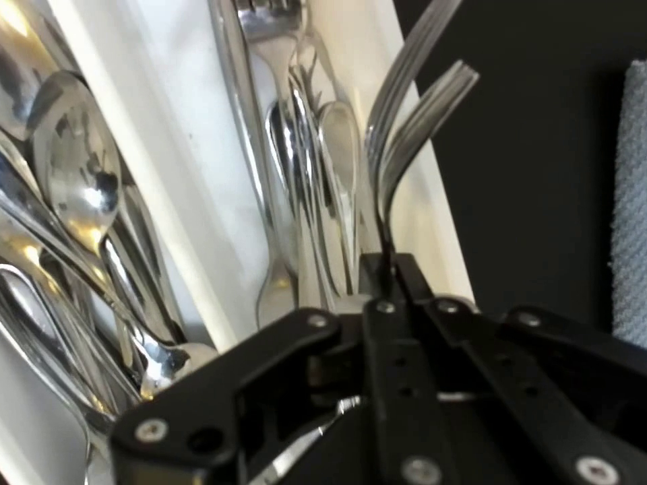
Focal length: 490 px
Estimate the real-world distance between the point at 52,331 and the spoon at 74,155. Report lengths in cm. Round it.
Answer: 8cm.
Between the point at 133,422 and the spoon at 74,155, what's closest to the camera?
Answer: The point at 133,422.
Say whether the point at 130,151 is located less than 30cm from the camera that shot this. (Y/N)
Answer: Y.
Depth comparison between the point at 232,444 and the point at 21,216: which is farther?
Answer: The point at 21,216.
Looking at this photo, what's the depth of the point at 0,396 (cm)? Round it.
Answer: 19cm.
